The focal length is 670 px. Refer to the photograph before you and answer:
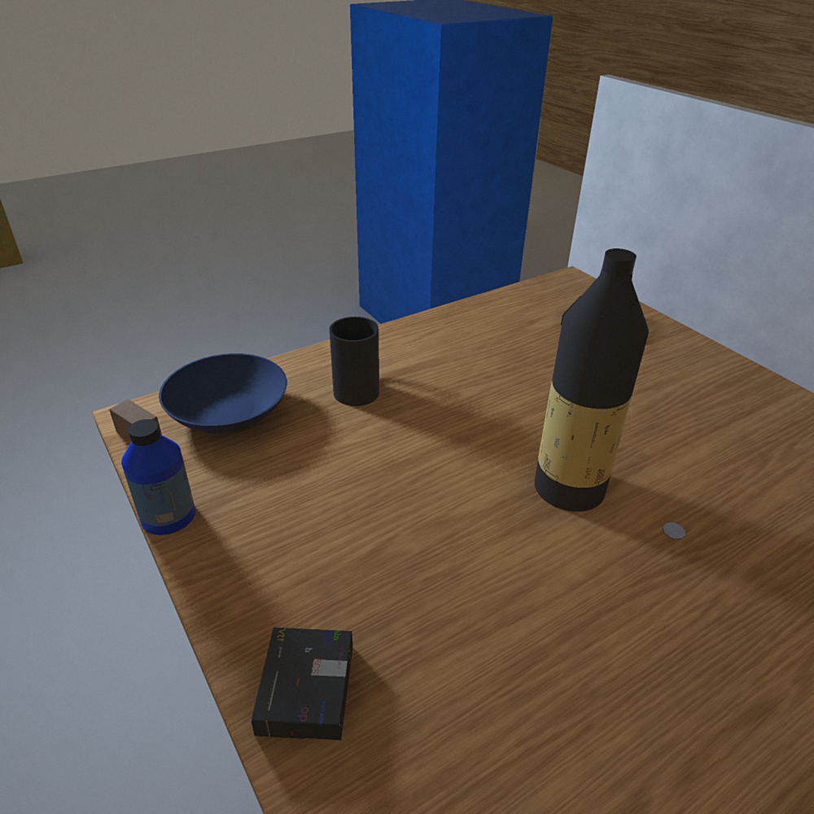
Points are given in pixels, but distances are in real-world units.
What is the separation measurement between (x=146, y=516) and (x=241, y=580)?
0.14 metres

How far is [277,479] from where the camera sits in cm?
84.1

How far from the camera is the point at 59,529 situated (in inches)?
78.88

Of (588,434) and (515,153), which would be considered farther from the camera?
(515,153)

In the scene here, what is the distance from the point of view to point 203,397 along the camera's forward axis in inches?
38.08

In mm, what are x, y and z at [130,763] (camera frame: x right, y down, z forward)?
(-606, 782, 1463)

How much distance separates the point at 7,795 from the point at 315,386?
3.858 feet

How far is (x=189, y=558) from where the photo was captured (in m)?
0.74

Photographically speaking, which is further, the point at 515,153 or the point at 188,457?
the point at 515,153

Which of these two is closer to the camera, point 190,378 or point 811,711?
point 811,711

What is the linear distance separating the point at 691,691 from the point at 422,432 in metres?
0.45

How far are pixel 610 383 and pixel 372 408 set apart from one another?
14.86 inches

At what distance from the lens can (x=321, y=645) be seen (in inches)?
24.55

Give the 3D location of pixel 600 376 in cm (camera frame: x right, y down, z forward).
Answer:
(19.9, -3.1, 68.6)

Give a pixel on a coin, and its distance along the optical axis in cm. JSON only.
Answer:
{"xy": [674, 531], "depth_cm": 77.8}

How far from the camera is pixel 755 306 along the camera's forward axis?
1.04 meters

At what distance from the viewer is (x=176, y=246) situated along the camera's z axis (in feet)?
12.00

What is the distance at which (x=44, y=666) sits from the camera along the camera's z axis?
1.65 metres

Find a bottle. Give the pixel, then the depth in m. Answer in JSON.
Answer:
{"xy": [592, 387], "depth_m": 0.696}
